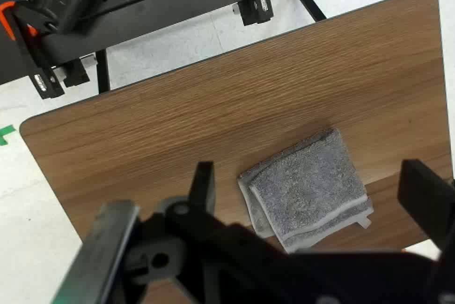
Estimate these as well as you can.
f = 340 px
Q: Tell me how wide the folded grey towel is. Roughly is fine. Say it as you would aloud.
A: Twenty centimetres
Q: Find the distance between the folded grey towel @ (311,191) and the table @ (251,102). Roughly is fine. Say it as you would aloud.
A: Eighteen centimetres
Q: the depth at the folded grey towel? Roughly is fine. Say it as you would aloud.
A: Fifty-seven centimetres
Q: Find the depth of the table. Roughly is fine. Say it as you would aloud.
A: Fifty-two centimetres
